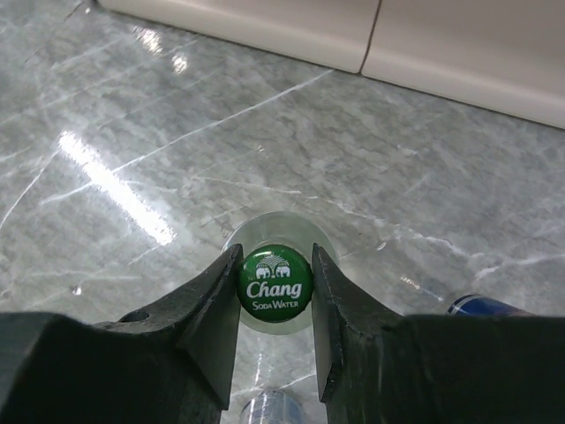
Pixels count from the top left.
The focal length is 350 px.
pixel column 150, row 298 z distance from camera (cm): 29.5
sensor-to-pixel column 239, row 64 distance (cm): 30.0
distance camera to pixel column 235, row 368 (cm): 5.5
measured depth of pixel column 342, row 114 (cm): 29.9
depth gap pixel column 176, row 74 vs pixel column 319, row 257 (cm): 17.6
